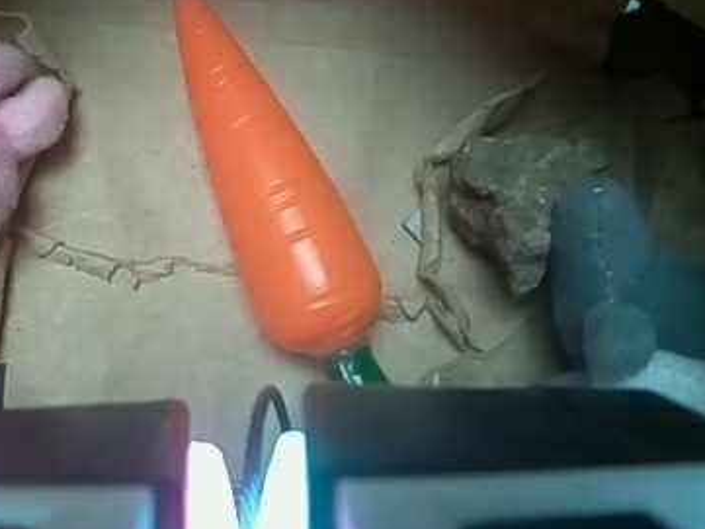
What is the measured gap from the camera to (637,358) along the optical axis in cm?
12.2

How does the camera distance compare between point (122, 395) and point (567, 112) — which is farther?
point (567, 112)

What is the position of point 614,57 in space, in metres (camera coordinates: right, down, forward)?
(0.067, -0.052, 0.172)

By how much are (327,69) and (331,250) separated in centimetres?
5.5

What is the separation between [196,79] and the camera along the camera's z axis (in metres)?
0.146

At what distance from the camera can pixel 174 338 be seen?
0.150 metres

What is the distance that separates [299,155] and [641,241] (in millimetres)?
69

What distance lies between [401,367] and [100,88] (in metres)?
0.102

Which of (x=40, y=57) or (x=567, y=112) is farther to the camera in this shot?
(x=567, y=112)

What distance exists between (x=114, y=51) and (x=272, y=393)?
0.095 meters

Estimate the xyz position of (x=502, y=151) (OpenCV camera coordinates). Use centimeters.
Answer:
(3.2, -2.4, 14.3)

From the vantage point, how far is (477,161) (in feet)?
0.470

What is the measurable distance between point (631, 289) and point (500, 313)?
4.2 cm

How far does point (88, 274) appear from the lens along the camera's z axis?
0.147 m

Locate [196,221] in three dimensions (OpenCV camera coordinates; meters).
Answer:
(-0.038, -0.010, 0.155)

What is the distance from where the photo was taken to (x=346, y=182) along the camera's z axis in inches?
6.42

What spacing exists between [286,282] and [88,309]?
0.163 ft

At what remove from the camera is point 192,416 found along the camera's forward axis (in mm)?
149

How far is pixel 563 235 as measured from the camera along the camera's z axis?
0.134 metres

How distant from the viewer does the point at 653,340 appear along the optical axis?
4.85 inches

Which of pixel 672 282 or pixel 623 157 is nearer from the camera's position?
pixel 672 282
